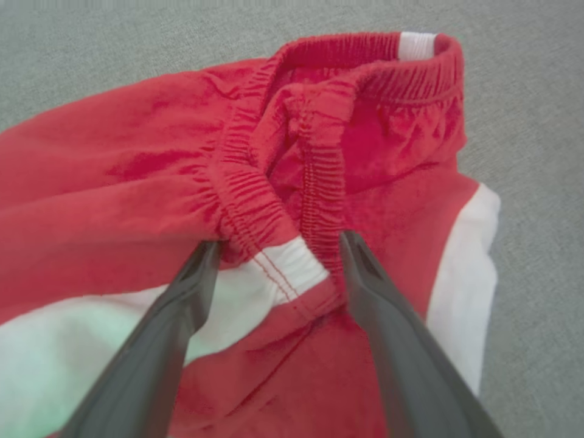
(1) Point (564, 269) nearer to the lens than point (409, 80)?
Solution: no
(2) Which sits further from the lens, point (130, 193) or point (533, 312)?
Solution: point (533, 312)
(3) Let me check the distance from point (263, 33) to point (130, 193). (in centimeters) A rough figure will do.
Solution: 14
(4) How far would I have to move to get from point (533, 312) to point (409, 80) in a straight line, in centimeters? A rough figure will do.
Solution: 13
(5) what depth is point (142, 151) at
(in centimeters) A rough figure will do.
Solution: 12
(6) Any idea how far point (426, 82) is from point (142, 151), in centimeters? A rough figure will do.
Solution: 12
(7) I'm trying to figure out if point (263, 33) or point (426, 82) is closer to the camera. Which?
Solution: point (426, 82)
